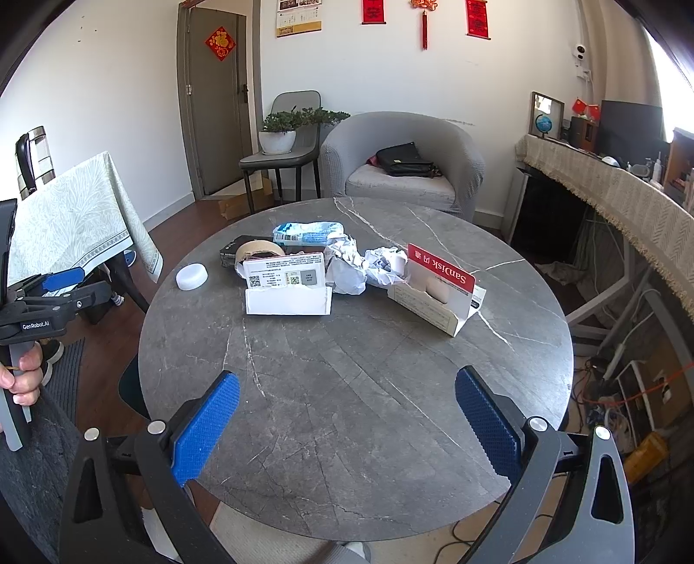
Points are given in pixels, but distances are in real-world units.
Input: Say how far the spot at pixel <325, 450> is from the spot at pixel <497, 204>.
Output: 181.3 cm.
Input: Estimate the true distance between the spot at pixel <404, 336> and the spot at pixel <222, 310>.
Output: 17.4 cm.
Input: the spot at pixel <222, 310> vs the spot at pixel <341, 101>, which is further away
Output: The spot at pixel <341, 101>.
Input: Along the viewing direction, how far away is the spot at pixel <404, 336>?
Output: 21.9 cm.
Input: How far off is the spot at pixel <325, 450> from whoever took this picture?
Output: 14.5 cm.
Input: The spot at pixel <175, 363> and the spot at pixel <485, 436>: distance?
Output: 23.0 cm.
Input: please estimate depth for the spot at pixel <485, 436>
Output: 7.6 cm.
